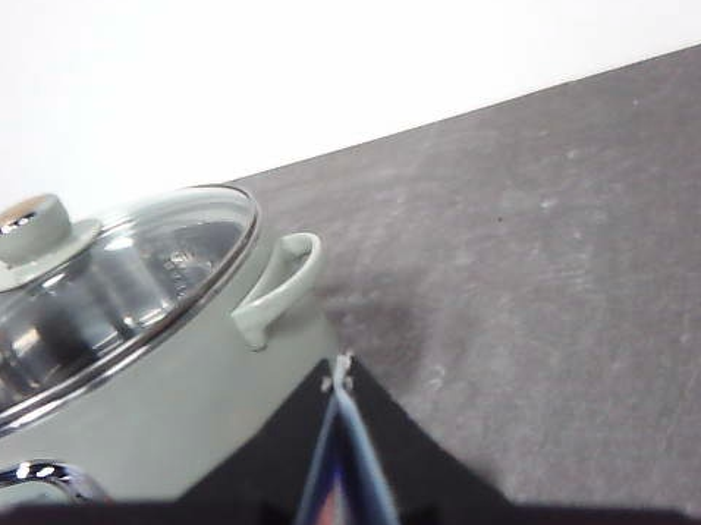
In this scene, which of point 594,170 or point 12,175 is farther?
point 12,175

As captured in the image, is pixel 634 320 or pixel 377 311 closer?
pixel 634 320

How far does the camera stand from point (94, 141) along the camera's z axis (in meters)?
0.974

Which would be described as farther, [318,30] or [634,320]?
[318,30]

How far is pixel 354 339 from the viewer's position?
0.482 metres

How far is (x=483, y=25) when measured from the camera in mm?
735

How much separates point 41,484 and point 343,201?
469mm

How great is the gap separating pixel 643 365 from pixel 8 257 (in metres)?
0.341

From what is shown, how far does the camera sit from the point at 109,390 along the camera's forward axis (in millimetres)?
287

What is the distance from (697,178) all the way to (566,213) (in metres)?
0.091

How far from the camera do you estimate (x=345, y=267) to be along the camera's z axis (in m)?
0.583

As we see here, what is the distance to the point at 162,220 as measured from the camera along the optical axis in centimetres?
45.3

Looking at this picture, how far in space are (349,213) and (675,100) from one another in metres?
0.316

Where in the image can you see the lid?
(79, 310)

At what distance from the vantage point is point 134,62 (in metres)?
0.880

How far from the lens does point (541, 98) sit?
2.393 feet

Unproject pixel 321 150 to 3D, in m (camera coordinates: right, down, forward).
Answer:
(-0.038, -0.151, 0.881)

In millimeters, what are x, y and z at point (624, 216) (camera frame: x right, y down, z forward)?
(195, -33, 476)
